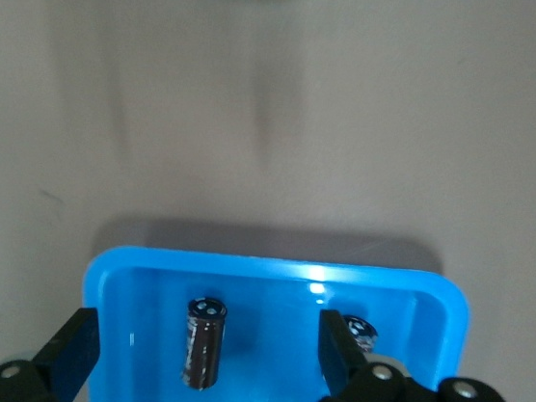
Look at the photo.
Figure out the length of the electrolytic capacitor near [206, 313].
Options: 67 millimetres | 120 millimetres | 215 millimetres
67 millimetres

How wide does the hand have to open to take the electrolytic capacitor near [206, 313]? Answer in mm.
23 millimetres

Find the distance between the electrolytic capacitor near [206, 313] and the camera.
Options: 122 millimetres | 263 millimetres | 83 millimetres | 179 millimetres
263 millimetres

